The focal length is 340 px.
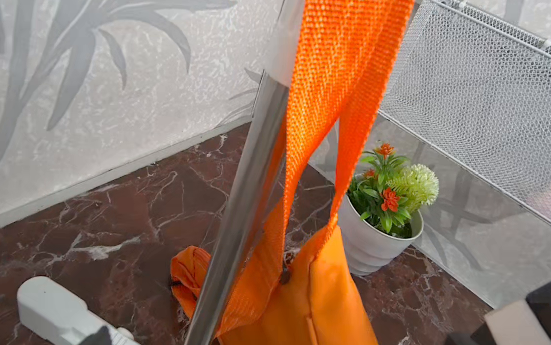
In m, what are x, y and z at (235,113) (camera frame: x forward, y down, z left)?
(0.793, -0.133, 0.094)

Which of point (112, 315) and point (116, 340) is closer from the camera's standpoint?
point (116, 340)

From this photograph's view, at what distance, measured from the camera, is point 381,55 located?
0.106 metres

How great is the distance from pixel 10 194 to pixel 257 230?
443 mm

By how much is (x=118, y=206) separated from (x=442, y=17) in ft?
1.892

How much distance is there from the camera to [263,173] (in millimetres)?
172

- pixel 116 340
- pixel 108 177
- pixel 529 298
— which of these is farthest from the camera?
pixel 108 177

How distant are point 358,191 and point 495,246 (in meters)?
0.341

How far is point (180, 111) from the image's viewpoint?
2.119ft

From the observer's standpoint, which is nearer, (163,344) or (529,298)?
(529,298)

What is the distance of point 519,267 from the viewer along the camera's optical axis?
63.1 cm

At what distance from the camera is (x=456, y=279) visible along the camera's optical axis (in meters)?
0.628

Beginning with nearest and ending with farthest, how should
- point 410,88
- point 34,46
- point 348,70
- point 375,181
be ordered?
point 348,70
point 34,46
point 375,181
point 410,88

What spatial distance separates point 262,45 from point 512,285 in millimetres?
672

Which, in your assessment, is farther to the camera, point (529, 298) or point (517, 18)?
point (517, 18)

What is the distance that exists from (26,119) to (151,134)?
20.8cm

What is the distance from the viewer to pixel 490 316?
16.6cm

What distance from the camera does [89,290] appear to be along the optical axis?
0.415 m

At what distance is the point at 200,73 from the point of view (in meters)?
0.633

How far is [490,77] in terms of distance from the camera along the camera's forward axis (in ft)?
1.716

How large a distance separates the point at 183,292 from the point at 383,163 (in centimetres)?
32.0

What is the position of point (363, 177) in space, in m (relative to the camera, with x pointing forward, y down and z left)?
(0.525, 0.006, -0.137)

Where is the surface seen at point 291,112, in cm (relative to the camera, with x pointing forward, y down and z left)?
(11.5, -2.0, -0.5)
